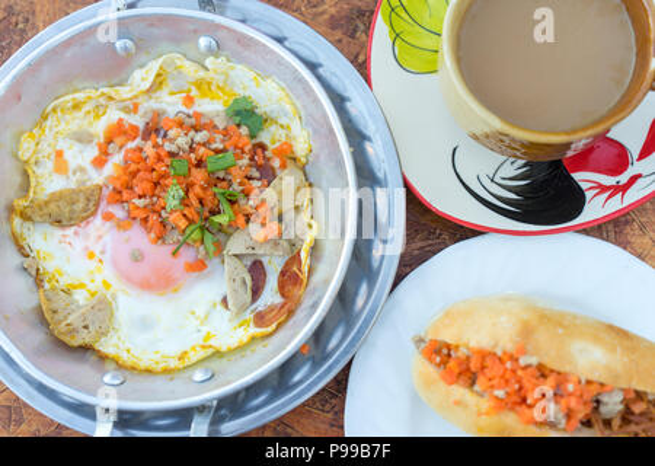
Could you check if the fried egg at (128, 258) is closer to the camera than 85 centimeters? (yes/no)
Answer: yes
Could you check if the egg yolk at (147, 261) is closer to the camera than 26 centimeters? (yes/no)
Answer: no
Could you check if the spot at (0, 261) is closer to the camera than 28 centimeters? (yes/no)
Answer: no
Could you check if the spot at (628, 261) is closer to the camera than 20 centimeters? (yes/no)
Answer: no
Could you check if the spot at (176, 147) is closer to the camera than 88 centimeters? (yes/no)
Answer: yes
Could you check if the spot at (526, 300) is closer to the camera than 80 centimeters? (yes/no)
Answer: yes
